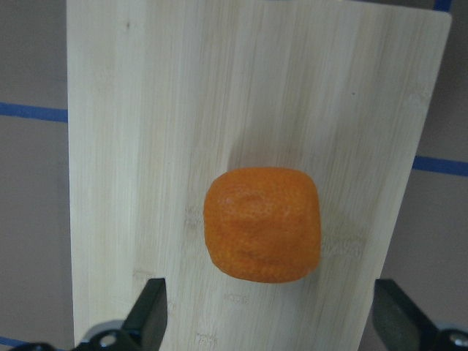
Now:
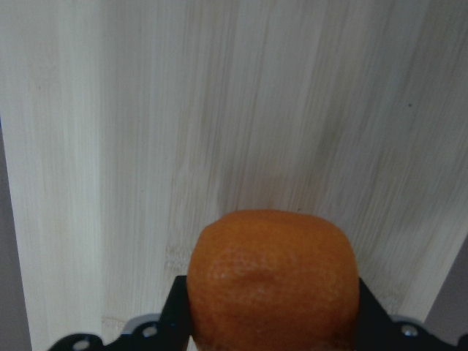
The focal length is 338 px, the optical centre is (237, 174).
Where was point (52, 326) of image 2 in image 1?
[89, 281]
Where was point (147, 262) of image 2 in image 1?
[170, 221]
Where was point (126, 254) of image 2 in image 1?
[152, 214]
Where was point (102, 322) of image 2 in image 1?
[132, 275]
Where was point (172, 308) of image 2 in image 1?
on the gripper
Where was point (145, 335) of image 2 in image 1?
on the gripper
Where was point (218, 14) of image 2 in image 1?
out of view
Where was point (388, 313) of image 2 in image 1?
on the gripper
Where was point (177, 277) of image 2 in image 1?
on the gripper
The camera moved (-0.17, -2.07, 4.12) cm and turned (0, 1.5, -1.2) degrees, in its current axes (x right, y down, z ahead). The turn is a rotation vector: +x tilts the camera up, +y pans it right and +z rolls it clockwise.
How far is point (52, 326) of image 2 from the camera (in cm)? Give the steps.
Same point in image 1: (89, 281)
Lens distortion: small
With the camera's turn undone = (89, 281) rotated by (0, -1.5, 1.2) degrees = (76, 279)
Parallax in y = 279 − 326 = -47 px
Pixels from centre = 279 − 174 = 105 px
Depth = (focal length × move down − pixels from centre × move ahead) ÷ parallax = (338 × (-2.07) − 105 × 4.12) ÷ (-47) = (-699.66 − 432.6) ÷ (-47) = -1132.26 ÷ (-47) = 24.1 cm
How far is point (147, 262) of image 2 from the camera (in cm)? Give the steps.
Same point in image 1: (170, 221)
Lens distortion: small
With the camera's turn undone = (170, 221) rotated by (0, -1.5, 1.2) degrees = (160, 220)
Parallax in y = 220 − 262 = -42 px
Pixels from centre = 220 − 174 = 46 px
Depth = (focal length × move down − pixels from centre × move ahead) ÷ parallax = (338 × (-2.07) − 46 × 4.12) ÷ (-42) = (-699.66 − 189.52) ÷ (-42) = -889.18 ÷ (-42) = 21.2 cm
